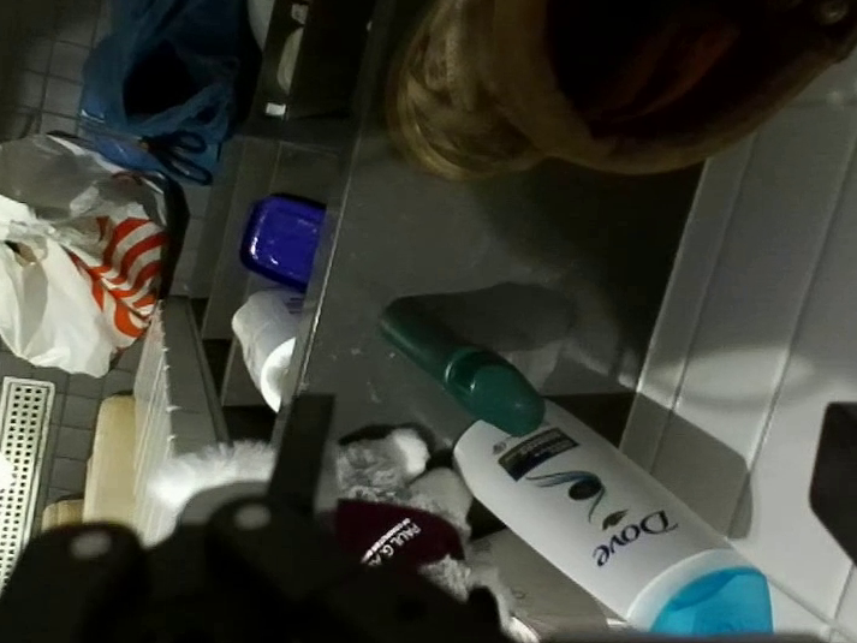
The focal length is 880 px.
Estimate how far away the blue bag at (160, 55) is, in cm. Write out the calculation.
Real span ≈ 17.1 cm
Edges: (95, 47), (238, 65)
Span in pixels = √((238 - 95)² + (65 - 47)²) = 144 px
Distance from the camera = focal length × real span / span in pixels = 880 × 17.1 / 144 = 104.5 cm
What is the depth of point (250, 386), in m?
0.776
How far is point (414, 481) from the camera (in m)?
0.485
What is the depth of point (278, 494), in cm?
12.2
